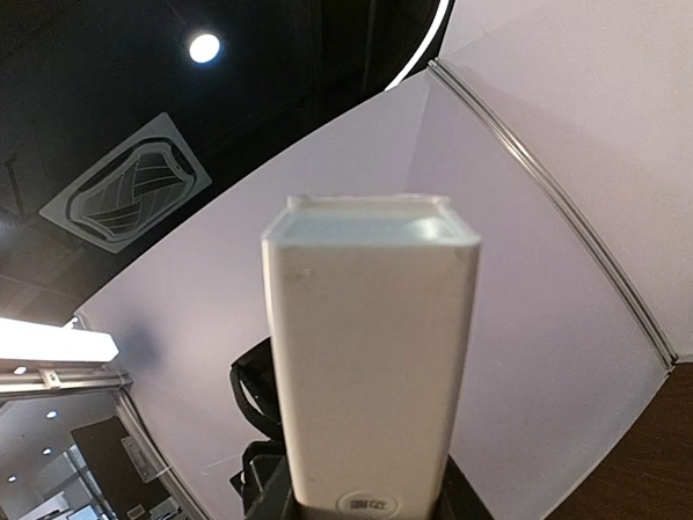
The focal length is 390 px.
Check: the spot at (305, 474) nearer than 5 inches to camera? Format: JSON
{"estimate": true}
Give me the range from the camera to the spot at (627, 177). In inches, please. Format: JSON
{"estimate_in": 23.6}
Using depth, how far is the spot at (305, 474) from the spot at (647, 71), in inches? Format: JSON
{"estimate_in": 26.9}
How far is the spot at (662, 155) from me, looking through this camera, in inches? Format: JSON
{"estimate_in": 19.7}
